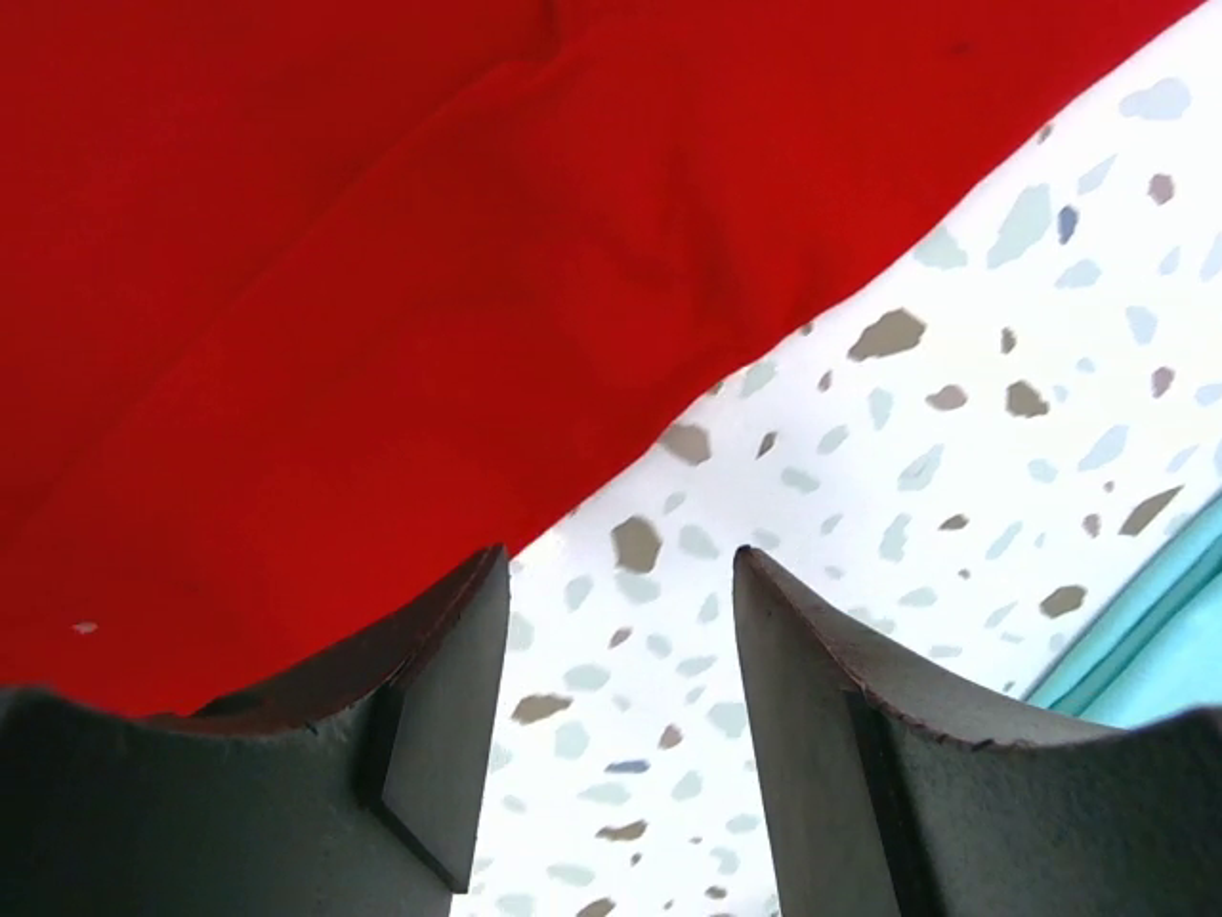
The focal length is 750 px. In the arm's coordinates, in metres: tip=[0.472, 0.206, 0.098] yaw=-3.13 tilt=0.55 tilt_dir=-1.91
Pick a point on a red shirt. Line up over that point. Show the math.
Red shirt: pixel (382, 249)
Going straight down, the gripper lands at: (567, 438)
Gap right in the image ≈ -0.046 m
Gap up in the image ≈ 0.055 m
Image right, in the arm's axes = (cos(yaw), sin(yaw)) = (cos(-3.13), sin(-3.13)) = (-1.000, -0.012)
Image up, in the arm's axes = (-sin(yaw), cos(yaw)) = (0.012, -1.000)
Move = gap right × image right + gap up × image up = -0.046 × (-1.000, -0.012) + 0.055 × (0.012, -1.000) = (0.047, -0.054) m
New position = tip + move = (0.472, 0.206) + (0.047, -0.054) = (0.519, 0.152) m
Length of the move = √(0.047² + (-0.054)²) = 0.072 m
Lined up before the move (within 0.02 m)? 0.072 ≥ 0.02, so no
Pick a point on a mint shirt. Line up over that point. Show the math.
Mint shirt: pixel (1156, 640)
Going straight down, the gripper lands at: (567, 438)
Gap right in the image ≈ 0.220 m
Gap up in the image ≈ -0.091 m
Image right, in the arm's axes = (cos(yaw), sin(yaw)) = (cos(-3.13), sin(-3.13)) = (-1.000, -0.012)
Image up, in the arm's axes = (-sin(yaw), cos(yaw)) = (0.012, -1.000)
Move = gap right × image right + gap up × image up = 0.220 × (-1.000, -0.012) + (-0.091) × (0.012, -1.000) = (-0.221, 0.088) m
New position = tip + move = (0.472, 0.206) + (-0.221, 0.088) = (0.251, 0.294) m
Length of the move = √((-0.221)² + 0.088²) = 0.238 m
Lined up before the move (within 0.02 m)? 0.238 ≥ 0.02, so no
